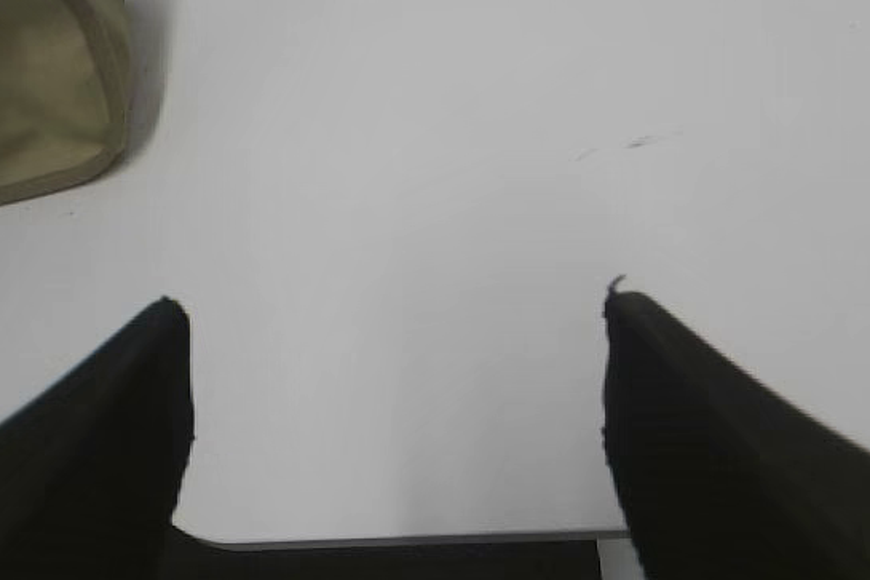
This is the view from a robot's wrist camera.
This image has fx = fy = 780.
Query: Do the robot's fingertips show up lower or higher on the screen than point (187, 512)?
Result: higher
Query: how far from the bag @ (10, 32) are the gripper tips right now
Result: 13.1 inches
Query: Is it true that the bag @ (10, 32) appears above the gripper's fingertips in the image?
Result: yes
